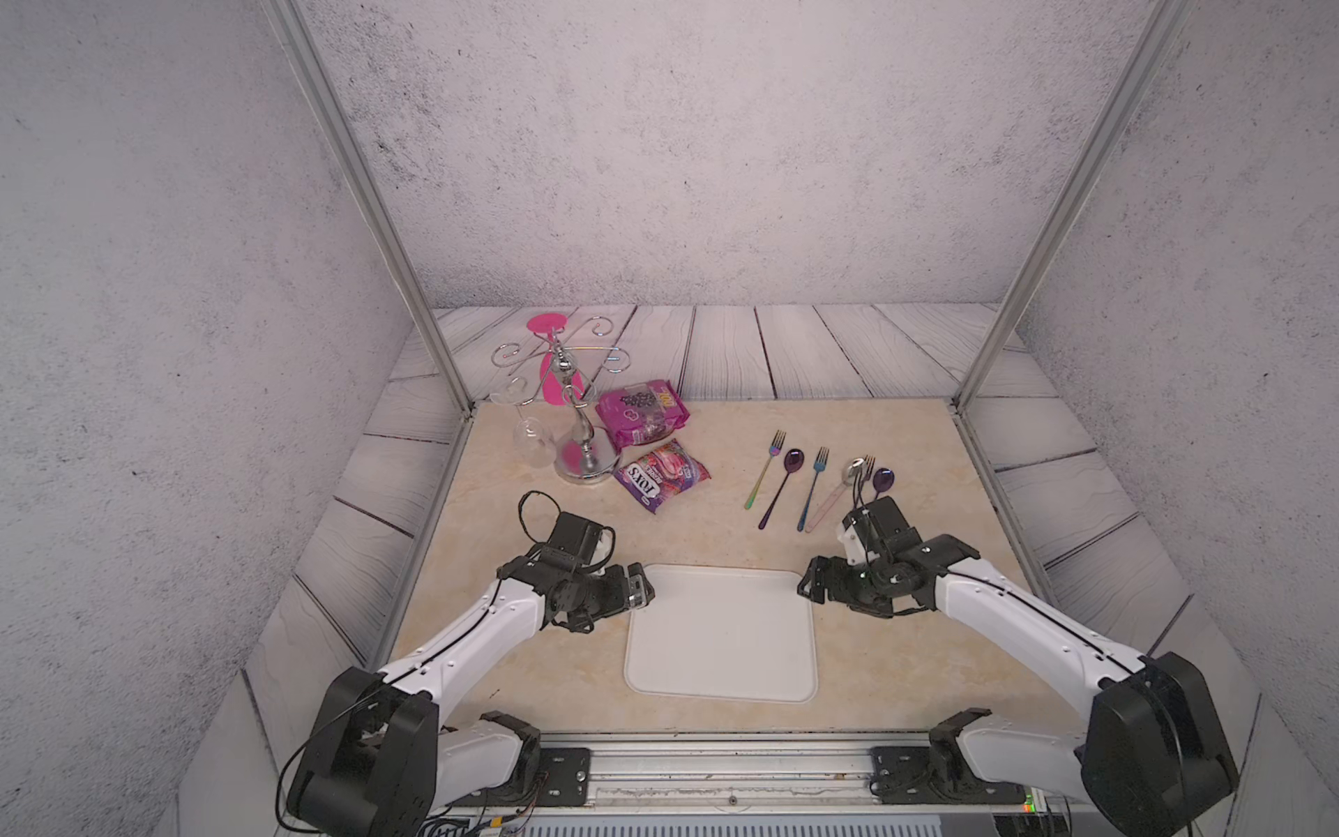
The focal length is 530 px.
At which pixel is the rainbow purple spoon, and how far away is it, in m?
(793, 462), 1.109 m
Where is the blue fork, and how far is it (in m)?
(821, 457), 1.126 m
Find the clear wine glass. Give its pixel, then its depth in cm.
(535, 444), 94.5 cm
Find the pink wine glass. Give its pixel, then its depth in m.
(560, 383), 0.972 m
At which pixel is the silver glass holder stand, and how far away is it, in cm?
(586, 454), 111.9 cm
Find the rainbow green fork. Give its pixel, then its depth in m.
(775, 450), 1.145 m
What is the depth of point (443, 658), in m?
0.477
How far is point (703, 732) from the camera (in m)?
0.812
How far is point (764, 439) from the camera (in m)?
1.160
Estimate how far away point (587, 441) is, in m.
1.084
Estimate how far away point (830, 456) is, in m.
1.124
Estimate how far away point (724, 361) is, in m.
1.183
